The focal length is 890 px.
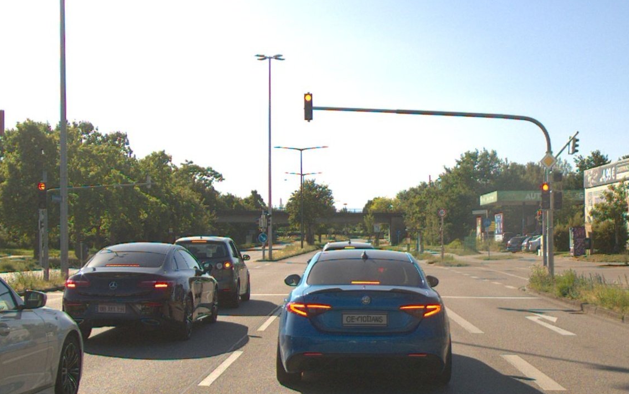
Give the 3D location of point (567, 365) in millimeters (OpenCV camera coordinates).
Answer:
(3208, 2031, 11112)

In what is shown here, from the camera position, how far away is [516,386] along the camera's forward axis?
939cm

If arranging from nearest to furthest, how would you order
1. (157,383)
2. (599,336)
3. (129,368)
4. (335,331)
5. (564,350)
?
(335,331)
(157,383)
(129,368)
(564,350)
(599,336)

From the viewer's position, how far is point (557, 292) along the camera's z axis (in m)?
24.1

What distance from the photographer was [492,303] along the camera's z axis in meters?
22.6

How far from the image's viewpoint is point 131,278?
1317 centimetres

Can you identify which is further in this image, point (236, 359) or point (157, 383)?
point (236, 359)

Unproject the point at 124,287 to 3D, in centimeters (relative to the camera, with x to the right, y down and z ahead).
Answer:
(-274, 126, 1315)

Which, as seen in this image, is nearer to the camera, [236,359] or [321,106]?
[236,359]

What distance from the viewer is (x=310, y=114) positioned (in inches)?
1145

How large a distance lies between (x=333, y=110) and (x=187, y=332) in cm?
1634

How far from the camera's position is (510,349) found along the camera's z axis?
505 inches

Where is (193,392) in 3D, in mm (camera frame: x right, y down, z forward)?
(-1224, 1879, 9068)

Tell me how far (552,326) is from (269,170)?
166 ft

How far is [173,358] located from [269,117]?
182 ft

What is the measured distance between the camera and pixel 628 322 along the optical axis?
57.0 ft

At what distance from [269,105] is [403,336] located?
191 ft

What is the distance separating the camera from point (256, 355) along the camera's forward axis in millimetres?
12037

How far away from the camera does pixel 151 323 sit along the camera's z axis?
1307 centimetres

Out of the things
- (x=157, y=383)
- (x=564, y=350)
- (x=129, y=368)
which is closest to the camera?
(x=157, y=383)

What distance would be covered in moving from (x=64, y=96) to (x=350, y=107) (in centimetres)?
963

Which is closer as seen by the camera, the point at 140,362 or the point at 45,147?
the point at 140,362

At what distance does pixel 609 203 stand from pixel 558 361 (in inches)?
1898
